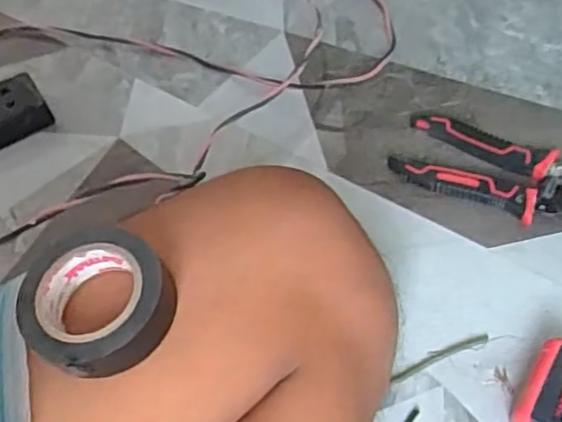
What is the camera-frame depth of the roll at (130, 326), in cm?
27.6
